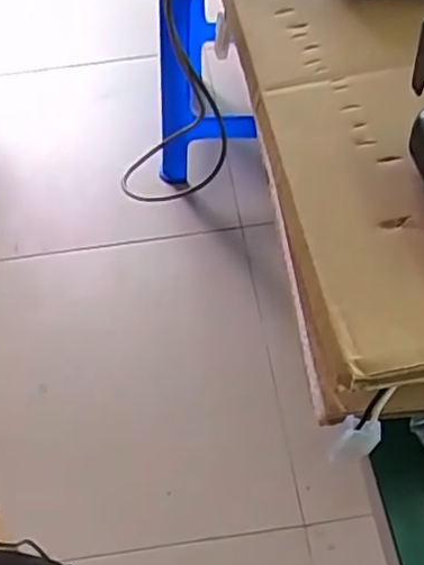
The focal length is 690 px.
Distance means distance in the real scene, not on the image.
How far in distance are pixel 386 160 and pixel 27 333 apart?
1.190 metres

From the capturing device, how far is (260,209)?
1.296 m

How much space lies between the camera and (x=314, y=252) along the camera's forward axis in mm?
231

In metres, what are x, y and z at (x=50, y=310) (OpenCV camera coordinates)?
(-0.317, 0.057, 1.353)

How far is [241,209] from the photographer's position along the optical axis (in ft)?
4.252

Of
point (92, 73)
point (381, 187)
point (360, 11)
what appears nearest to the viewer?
point (381, 187)

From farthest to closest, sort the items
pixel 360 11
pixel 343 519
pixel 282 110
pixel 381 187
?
1. pixel 343 519
2. pixel 360 11
3. pixel 282 110
4. pixel 381 187

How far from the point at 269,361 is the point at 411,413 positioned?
97.7 cm

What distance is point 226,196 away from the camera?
4.254 ft

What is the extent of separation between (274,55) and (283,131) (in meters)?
0.049

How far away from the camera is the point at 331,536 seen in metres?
0.953

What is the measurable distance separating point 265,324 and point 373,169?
981mm

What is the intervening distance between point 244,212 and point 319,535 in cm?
60.4

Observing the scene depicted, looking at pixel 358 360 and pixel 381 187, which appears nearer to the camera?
pixel 358 360

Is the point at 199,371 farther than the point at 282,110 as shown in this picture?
Yes

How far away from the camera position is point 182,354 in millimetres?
1323

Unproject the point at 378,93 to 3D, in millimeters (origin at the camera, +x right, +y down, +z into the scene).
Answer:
(64, -72, 273)

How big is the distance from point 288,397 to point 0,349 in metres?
0.581

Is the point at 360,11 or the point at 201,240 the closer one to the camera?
the point at 360,11

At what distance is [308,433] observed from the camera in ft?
3.673

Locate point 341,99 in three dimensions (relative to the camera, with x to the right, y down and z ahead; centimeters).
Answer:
(5.0, -7.0, 27.5)

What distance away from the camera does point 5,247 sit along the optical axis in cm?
132.4

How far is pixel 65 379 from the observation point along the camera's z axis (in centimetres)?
135.5
